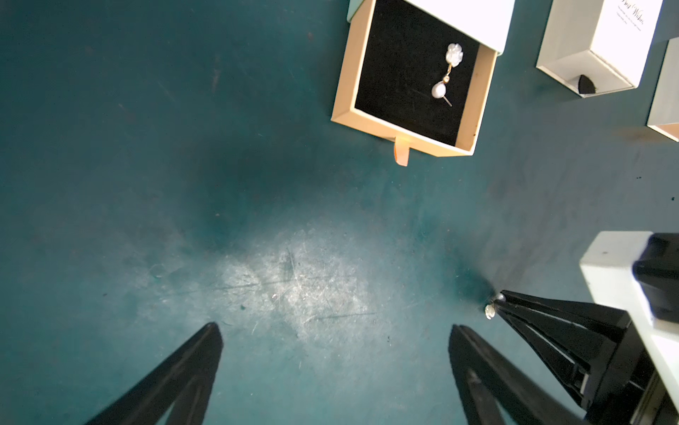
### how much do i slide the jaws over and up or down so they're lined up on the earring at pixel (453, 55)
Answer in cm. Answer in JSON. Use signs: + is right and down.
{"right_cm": 7.1, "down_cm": -10.0}

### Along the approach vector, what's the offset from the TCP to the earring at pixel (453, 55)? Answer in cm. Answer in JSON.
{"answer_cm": 10.7}

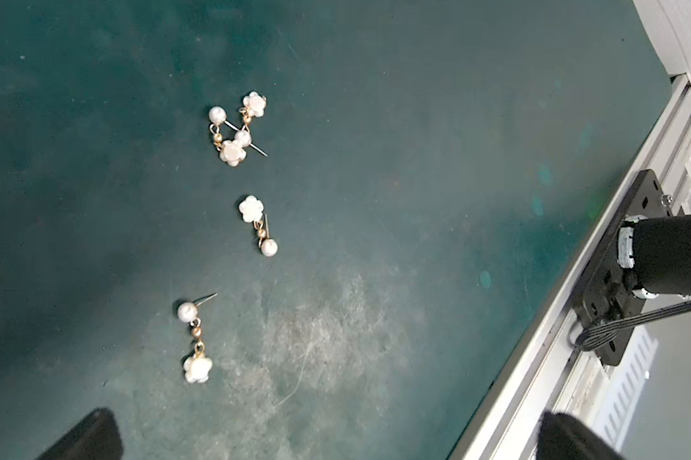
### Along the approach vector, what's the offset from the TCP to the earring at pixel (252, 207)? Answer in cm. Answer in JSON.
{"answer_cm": 12.5}

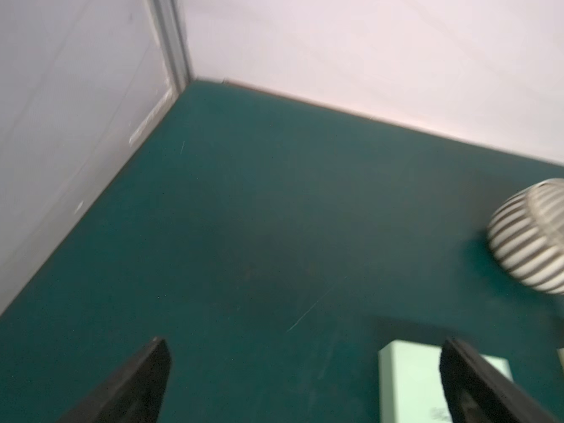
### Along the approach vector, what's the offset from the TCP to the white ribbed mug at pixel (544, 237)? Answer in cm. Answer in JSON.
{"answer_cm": 15.4}

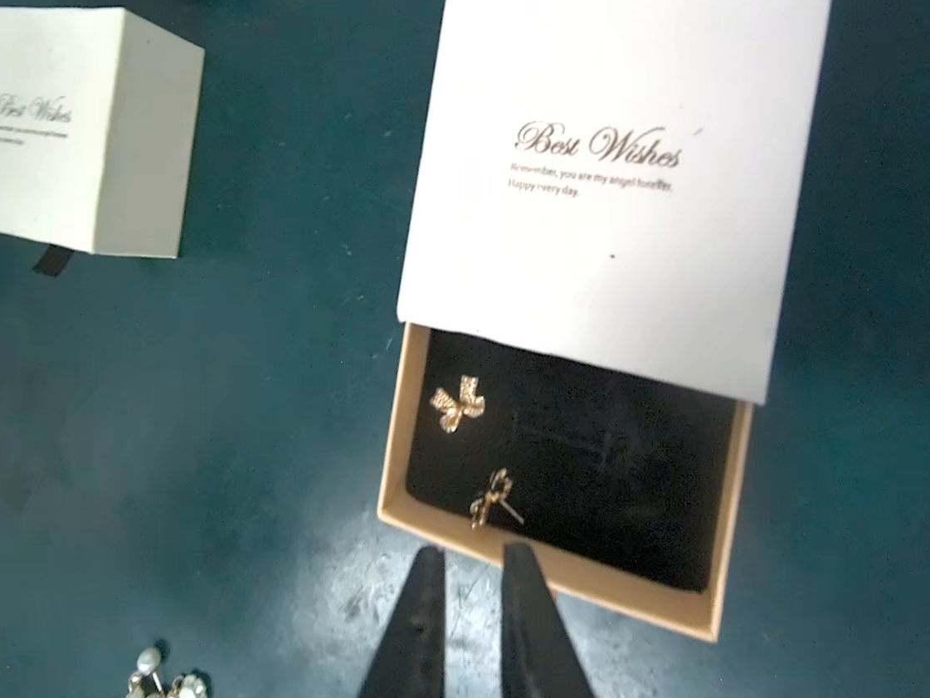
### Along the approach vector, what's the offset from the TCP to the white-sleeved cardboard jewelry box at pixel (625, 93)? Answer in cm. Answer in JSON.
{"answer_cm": 8.2}

